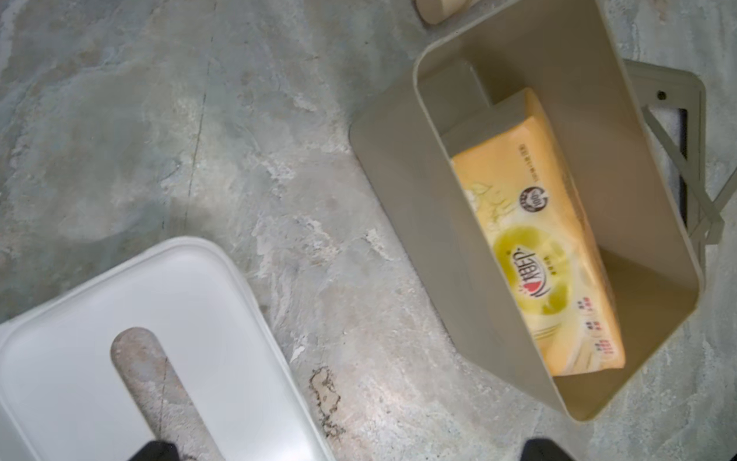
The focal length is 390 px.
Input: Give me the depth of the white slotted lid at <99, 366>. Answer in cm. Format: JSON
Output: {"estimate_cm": 19.0}
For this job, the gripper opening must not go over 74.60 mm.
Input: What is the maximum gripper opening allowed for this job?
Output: The maximum gripper opening allowed is 74.60 mm.
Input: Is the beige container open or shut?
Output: The beige container is open.
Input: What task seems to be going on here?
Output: A pack of tissues seems to be being put into or taken out of a beige bin.
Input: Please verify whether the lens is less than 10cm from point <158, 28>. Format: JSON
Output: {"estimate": false}
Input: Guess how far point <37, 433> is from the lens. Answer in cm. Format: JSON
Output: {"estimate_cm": 18.2}
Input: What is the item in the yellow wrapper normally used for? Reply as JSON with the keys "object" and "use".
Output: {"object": "tissue pack", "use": "wiping and cleaning hands, faces or surfaces"}
